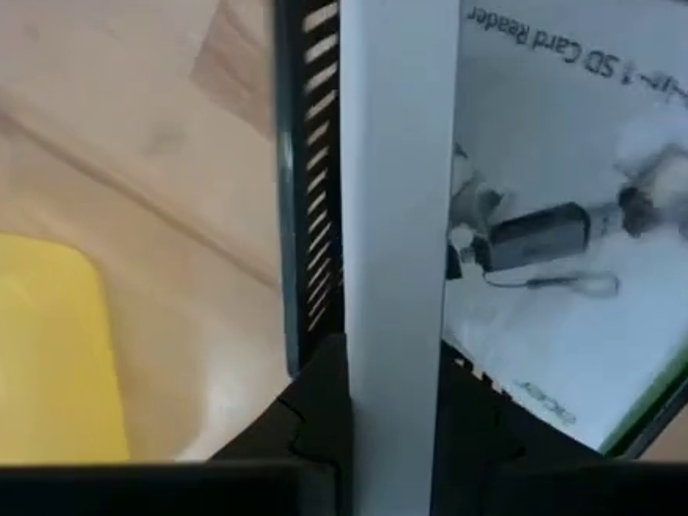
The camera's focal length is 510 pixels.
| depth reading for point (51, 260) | 22.6 centimeters |
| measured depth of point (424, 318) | 6.9 centimeters |
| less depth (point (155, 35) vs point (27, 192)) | point (155, 35) |
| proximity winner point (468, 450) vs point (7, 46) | point (468, 450) |
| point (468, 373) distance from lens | 8.4 centimeters |
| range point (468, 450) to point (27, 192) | 23.7 centimeters |
